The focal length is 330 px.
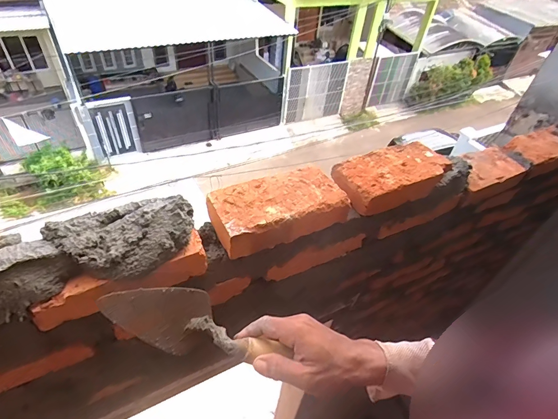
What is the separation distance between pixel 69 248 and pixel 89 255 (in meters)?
0.021

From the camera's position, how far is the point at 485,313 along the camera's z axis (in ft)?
4.457

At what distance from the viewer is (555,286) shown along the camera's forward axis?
1260 mm

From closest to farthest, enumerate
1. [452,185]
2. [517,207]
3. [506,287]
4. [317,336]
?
[317,336], [452,185], [517,207], [506,287]

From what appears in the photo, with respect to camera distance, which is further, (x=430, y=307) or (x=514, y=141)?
(x=430, y=307)

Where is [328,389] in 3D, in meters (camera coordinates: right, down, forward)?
(0.051, 0.185, 0.342)

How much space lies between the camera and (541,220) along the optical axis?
1.107 meters

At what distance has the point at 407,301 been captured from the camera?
3.529ft

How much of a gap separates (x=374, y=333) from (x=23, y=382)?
894 millimetres

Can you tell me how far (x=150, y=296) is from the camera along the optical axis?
0.351 meters

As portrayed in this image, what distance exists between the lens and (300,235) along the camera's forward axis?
49.2 centimetres

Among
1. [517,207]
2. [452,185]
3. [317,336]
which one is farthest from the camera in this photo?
[517,207]

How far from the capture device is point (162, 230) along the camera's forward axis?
389mm

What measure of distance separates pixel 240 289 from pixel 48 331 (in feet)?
0.813

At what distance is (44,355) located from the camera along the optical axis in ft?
1.304

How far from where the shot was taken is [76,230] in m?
0.371

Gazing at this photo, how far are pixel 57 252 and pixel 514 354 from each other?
68.85 inches

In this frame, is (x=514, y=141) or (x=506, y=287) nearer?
(x=514, y=141)

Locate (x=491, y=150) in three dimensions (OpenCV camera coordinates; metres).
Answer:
(0.495, -0.137, 0.777)

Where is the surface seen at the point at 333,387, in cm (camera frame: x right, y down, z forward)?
(5.6, 18.3, 34.3)

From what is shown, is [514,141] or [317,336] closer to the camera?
[317,336]

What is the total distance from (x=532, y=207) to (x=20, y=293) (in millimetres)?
1261

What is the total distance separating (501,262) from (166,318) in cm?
126.0
